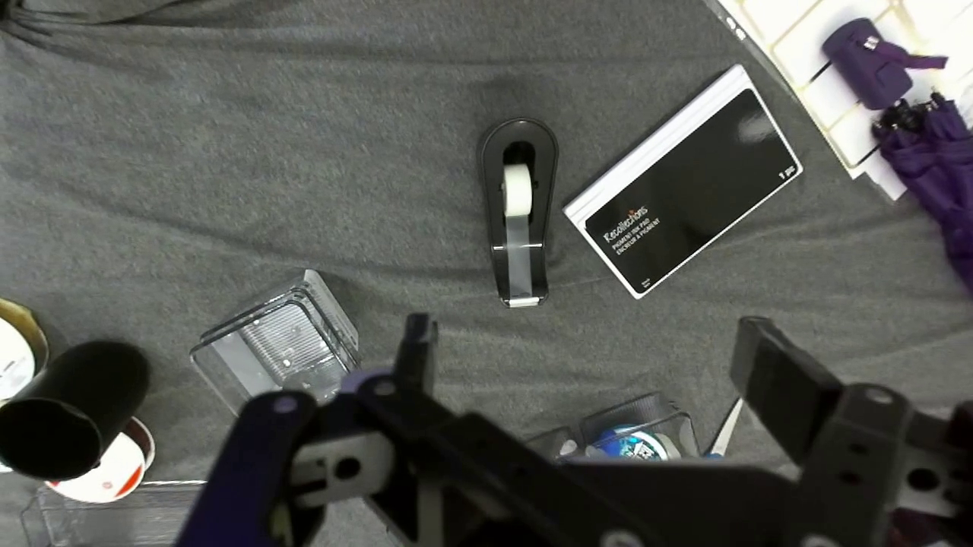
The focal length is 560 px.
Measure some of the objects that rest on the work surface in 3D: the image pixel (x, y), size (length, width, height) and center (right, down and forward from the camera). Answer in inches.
black tape dispenser: [518, 157]; [6.3, 2.4, 2.5]; [0.9, -2.2, 19.3] in

